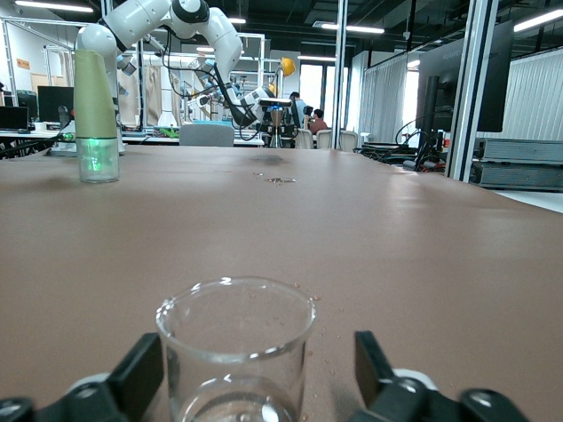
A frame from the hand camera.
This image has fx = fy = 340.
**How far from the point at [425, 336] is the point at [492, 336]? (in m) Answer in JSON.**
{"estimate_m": 0.043}

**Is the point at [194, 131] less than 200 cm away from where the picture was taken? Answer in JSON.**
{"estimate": false}

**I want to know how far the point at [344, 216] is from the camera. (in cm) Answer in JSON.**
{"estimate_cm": 48.4}

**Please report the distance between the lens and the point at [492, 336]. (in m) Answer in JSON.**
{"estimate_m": 0.208}

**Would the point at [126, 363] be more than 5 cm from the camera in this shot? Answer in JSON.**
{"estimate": true}

